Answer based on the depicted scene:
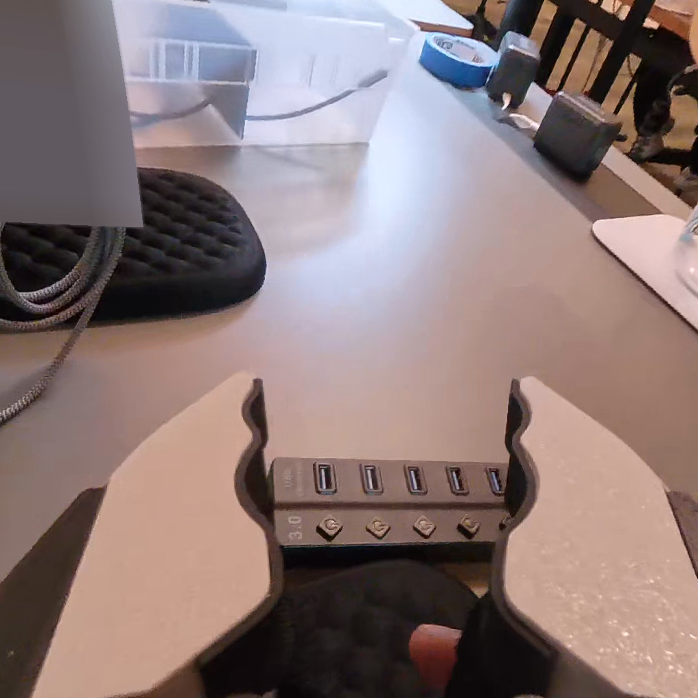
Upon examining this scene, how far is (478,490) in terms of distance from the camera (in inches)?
10.39

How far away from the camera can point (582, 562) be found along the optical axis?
0.239ft

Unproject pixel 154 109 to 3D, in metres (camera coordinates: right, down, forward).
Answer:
(-0.137, -0.169, 0.437)

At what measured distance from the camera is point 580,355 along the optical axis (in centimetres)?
39.8

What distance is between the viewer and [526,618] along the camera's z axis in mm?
65

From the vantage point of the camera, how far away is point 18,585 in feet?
0.242

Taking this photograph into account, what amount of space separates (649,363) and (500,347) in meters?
0.128

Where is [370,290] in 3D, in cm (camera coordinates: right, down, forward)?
(1.8, -3.8, 39.3)

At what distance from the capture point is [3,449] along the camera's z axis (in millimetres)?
249

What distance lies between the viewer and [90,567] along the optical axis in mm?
76

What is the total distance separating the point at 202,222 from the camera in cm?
36.8

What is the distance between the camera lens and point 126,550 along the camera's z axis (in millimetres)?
79

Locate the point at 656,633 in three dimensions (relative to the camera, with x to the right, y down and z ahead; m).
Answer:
(0.038, 0.035, 0.062)
